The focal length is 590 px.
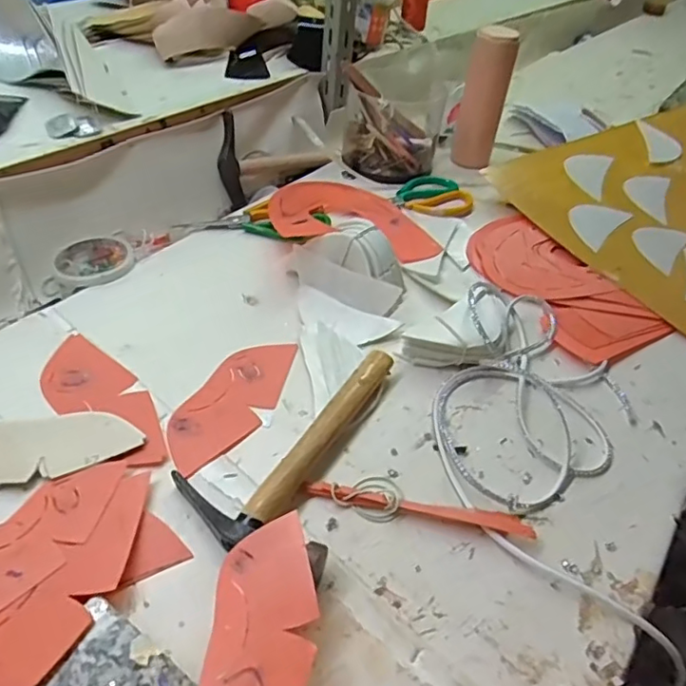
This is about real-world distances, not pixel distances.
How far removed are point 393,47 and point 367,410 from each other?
2.599 feet

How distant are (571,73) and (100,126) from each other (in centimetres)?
103.6

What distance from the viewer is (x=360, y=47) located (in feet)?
3.375

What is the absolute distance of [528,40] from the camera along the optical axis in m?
1.364

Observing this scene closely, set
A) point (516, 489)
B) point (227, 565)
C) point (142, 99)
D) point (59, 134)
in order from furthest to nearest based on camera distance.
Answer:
1. point (142, 99)
2. point (59, 134)
3. point (516, 489)
4. point (227, 565)

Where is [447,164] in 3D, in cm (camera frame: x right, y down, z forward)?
(17.3, -29.4, 97.0)

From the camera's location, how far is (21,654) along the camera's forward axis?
0.355 metres

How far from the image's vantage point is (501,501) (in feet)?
1.576

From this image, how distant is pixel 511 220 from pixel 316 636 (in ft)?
1.936

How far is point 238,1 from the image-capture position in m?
1.108

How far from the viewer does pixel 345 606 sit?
0.412m

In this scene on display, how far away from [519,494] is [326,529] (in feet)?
0.552

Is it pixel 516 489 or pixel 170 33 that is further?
pixel 170 33

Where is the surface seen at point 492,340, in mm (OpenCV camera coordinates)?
(149, -2, 586)

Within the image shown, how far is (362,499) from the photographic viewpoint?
1.547 ft

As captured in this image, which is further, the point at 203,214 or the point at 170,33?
the point at 170,33

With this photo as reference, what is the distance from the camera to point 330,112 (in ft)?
3.148

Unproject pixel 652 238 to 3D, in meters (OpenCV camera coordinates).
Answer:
(0.416, -0.140, 0.792)

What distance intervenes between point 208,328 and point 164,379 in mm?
85

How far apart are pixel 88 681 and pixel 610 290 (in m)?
0.643

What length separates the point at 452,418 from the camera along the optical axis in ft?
1.815

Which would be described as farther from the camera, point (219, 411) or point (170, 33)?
point (170, 33)

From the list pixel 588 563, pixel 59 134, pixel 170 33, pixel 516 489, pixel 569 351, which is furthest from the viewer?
pixel 170 33
